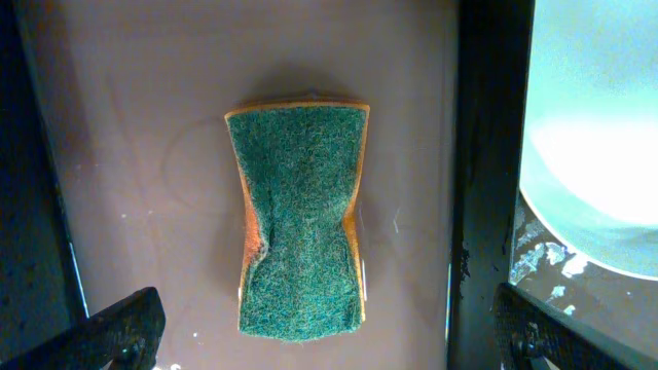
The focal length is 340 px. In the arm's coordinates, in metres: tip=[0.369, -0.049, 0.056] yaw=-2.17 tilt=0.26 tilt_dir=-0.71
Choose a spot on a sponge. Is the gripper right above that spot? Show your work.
Sponge: pixel (299, 222)
Where the gripper would land: (324, 255)
Error right in the image ≈ -0.009 m
Error up in the image ≈ 0.013 m
Image right, in the arm's axes = (cos(yaw), sin(yaw)) = (cos(-2.17), sin(-2.17)) = (-0.564, -0.826)
Image up, in the arm's axes = (-sin(yaw), cos(yaw)) = (0.826, -0.564)
Move = error right × image right + error up × image up = -0.009 × (-0.564, -0.826) + 0.013 × (0.826, -0.564) = (0.016, 0.000) m
Goal = tip + move = (0.369, -0.049) + (0.016, 0.000) = (0.385, -0.049) m
Distance to move = √(0.016² + 0.000²) = 0.016 m
Lined up (within 0.02 m)? 0.016 < 0.02, so yes
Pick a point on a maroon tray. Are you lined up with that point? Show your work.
Maroon tray: pixel (134, 154)
Where the gripper would land: (324, 255)
Error right in the image ≈ -0.082 m
Error up in the image ≈ 0.036 m
Image right, in the arm's axes = (cos(yaw), sin(yaw)) = (cos(-2.17), sin(-2.17)) = (-0.564, -0.826)
Image up, in the arm's axes = (-sin(yaw), cos(yaw)) = (0.826, -0.564)
Move = error right × image right + error up × image up = -0.082 × (-0.564, -0.826) + 0.036 × (0.826, -0.564) = (0.076, 0.047) m
Goal = tip + move = (0.369, -0.049) + (0.076, 0.047) = (0.445, -0.002) m
Distance to move = √(0.076² + 0.047²) = 0.089 m
Lined up (within 0.02 m)? 0.089 ≥ 0.02, so no
